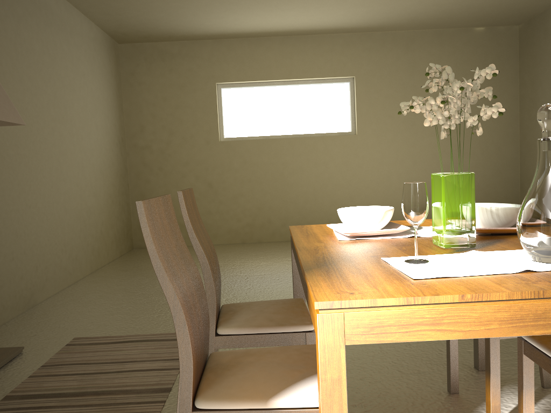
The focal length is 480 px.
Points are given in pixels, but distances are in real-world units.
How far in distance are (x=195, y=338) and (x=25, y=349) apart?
2.30 meters

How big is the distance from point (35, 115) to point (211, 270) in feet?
10.7

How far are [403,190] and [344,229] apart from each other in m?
0.72

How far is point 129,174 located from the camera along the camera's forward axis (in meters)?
7.03

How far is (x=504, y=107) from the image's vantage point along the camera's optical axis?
701cm

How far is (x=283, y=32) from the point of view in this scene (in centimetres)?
671

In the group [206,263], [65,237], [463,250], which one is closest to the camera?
[463,250]

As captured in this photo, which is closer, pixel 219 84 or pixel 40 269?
pixel 40 269

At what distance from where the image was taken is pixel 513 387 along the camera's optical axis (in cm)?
226

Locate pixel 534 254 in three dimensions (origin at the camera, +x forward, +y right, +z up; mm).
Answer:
(1291, 699, -130)

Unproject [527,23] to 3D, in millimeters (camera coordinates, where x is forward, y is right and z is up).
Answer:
(6693, 3528, 2562)

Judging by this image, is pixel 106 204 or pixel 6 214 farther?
pixel 106 204

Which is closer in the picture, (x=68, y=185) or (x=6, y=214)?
(x=6, y=214)

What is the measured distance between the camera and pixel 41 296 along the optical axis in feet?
14.0

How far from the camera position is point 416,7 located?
590cm

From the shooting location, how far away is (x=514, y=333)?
41.5 inches

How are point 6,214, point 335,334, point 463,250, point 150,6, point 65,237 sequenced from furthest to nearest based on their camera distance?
1. point 150,6
2. point 65,237
3. point 6,214
4. point 463,250
5. point 335,334

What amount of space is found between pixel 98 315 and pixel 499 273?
3306mm

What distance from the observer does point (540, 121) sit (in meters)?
1.28

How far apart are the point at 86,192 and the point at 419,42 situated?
502 cm

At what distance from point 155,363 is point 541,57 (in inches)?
248

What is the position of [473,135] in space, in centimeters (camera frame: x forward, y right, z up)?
(704, 292, 104)

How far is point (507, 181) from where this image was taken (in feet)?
23.3
